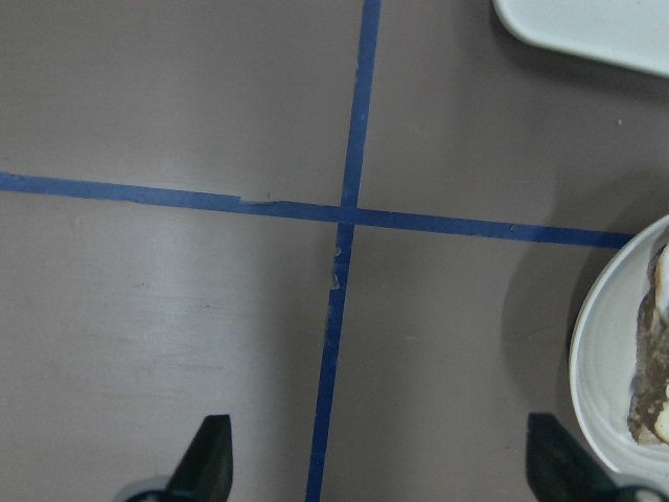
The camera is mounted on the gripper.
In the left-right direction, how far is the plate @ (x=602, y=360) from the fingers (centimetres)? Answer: 15.4 centimetres to the right or so.
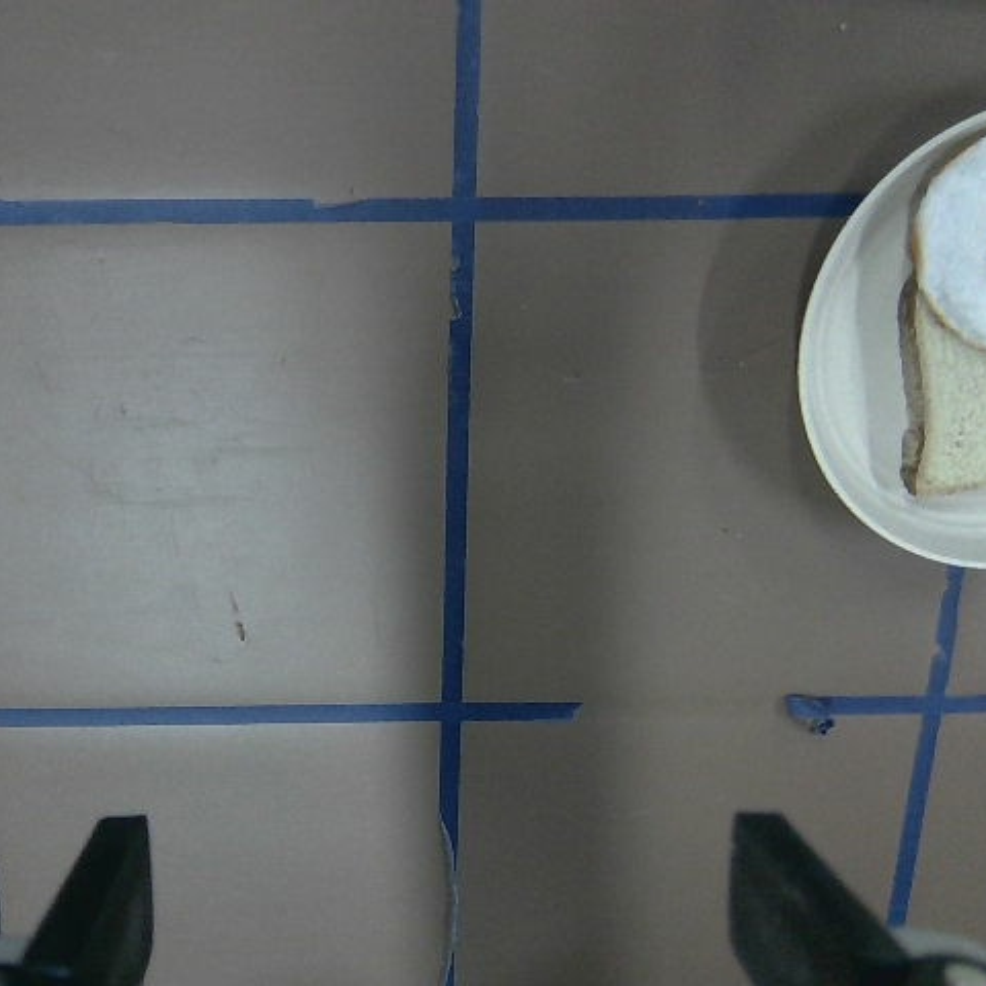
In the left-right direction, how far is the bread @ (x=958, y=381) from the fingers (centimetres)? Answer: 24.1 centimetres to the right or so.
